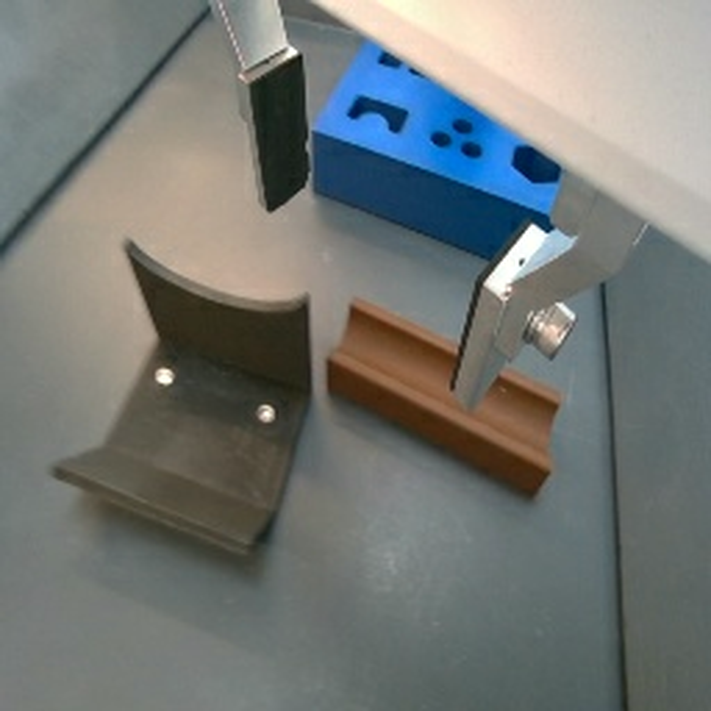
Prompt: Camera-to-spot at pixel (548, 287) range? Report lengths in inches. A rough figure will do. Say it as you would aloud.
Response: four inches

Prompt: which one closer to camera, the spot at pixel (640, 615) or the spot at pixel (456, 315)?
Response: the spot at pixel (640, 615)

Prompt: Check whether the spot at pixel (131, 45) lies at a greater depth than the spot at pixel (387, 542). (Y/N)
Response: Y

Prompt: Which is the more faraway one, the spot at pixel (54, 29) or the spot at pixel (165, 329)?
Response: the spot at pixel (54, 29)

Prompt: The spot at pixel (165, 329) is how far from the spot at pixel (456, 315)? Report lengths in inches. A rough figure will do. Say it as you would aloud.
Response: nine inches

